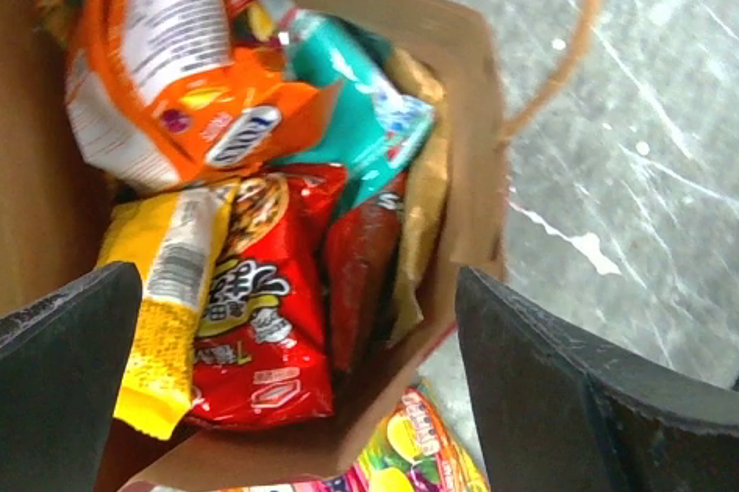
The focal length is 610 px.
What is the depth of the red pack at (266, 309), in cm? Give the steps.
Real size ≈ 10.3 cm
Edges: (260, 428), (274, 172)
Size in pixels = √((274 - 260)² + (428 - 172)²) = 256 px
Distance = focal length × real size / size in pixels = 610 × 10.3 / 256 = 24.5 cm
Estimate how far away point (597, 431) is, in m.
0.075
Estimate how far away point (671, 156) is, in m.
0.428
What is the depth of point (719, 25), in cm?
43.6
